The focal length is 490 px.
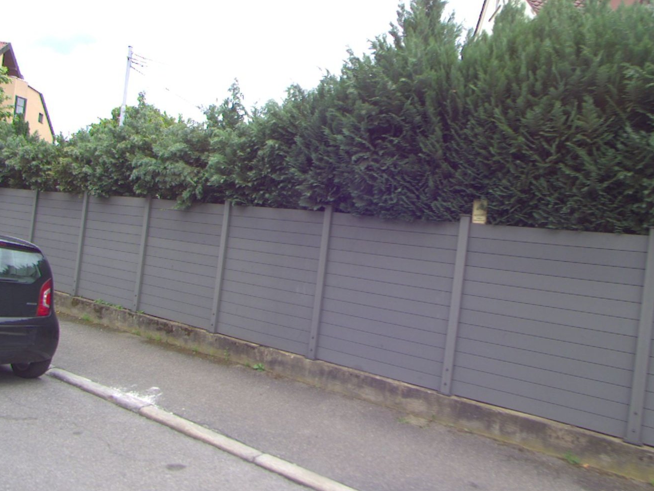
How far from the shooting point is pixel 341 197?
6268 millimetres

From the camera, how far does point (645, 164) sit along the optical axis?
4285 mm

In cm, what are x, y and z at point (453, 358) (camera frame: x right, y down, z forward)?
(136, 116, 517)

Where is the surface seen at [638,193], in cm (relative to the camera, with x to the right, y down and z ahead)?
(286, -46, 437)

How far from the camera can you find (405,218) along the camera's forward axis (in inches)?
221

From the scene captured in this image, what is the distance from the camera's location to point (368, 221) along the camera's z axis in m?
5.95

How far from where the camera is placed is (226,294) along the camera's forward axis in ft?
23.6

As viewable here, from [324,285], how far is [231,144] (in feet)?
8.12

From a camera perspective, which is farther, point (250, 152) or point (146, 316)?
point (146, 316)

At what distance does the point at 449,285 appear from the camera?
5.32 m

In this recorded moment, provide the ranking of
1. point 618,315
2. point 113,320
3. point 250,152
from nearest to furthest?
1. point 618,315
2. point 250,152
3. point 113,320

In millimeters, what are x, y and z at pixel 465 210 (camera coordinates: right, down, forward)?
(1512, -369, 5307)

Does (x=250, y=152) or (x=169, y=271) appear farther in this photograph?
(x=169, y=271)

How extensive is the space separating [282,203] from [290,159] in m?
0.73

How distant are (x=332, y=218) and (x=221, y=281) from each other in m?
2.05

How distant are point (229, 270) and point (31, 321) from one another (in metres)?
2.58

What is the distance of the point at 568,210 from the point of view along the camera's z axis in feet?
15.2

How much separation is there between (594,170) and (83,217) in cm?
840

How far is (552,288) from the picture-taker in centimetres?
473

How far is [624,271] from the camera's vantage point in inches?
173

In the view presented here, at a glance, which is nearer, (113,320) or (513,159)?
(513,159)

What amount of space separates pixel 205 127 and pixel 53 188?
140 inches

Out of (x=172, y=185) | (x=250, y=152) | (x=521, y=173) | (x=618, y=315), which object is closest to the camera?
(x=618, y=315)
